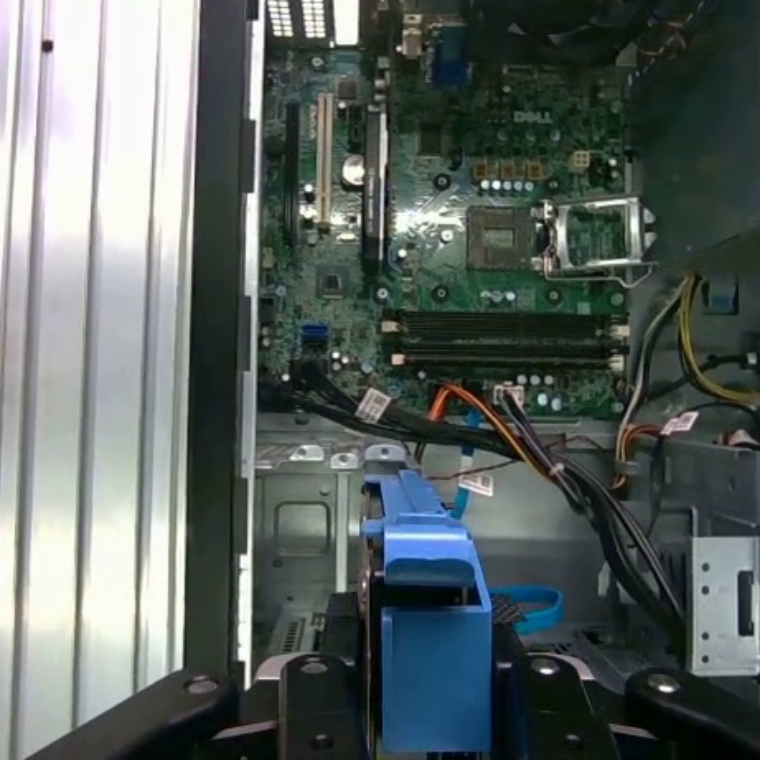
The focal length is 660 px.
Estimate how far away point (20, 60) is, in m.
0.455
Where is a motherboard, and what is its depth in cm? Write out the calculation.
Pixel: (447, 206)
Endpoints: (438, 382), (454, 23)
Size in the image = sqrt((454 - 438)**2 + (382 - 23)**2) = 359 px
True size ~ 22.6 cm
Depth = focal length * true size / size in the image = 660 * 22.6 / 359 = 41.5 cm
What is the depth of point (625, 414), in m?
0.429
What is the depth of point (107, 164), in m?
0.452
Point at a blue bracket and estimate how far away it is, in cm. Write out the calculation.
Pixel: (436, 645)
Endpoints: (381, 617), (491, 607)
Size in the image = sqrt((491 - 381)**2 + (617 - 607)**2) = 110 px
True size ~ 2.0 cm
Depth = focal length * true size / size in the image = 660 * 2.0 / 110 = 12.0 cm
